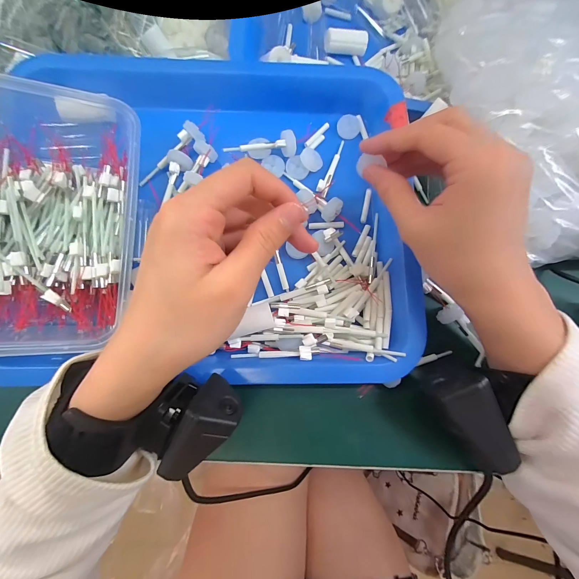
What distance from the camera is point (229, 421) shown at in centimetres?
15.4

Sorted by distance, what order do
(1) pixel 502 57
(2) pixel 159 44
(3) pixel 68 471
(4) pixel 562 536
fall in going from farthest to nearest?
(2) pixel 159 44 → (1) pixel 502 57 → (4) pixel 562 536 → (3) pixel 68 471

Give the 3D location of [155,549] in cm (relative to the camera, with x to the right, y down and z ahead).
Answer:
(-26.0, 50.6, 53.8)

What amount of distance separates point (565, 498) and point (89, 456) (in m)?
0.256

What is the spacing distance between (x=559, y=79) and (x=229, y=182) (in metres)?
0.246

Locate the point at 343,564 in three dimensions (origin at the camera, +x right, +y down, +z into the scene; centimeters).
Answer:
(6.4, 32.7, 32.8)

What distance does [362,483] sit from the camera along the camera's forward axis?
0.378 metres

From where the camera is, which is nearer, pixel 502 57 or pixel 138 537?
pixel 502 57

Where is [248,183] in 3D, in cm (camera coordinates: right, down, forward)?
(-2.0, -5.1, 13.4)

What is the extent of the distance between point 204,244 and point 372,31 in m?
0.345

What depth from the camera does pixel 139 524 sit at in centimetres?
54.2

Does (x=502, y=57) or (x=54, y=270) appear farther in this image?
(x=502, y=57)

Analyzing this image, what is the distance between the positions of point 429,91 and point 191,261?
0.311 m

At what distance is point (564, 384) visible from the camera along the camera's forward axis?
14.4cm

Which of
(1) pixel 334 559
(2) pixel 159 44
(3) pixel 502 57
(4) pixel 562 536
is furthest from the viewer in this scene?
(1) pixel 334 559

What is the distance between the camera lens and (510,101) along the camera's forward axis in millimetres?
210

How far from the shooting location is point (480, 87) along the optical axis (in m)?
0.225

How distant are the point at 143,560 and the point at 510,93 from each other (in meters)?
0.852

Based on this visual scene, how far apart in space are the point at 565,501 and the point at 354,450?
0.391 feet

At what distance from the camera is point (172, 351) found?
123 millimetres

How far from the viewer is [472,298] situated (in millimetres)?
164

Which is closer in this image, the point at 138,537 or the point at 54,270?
the point at 54,270

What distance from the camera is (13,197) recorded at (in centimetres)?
17.4
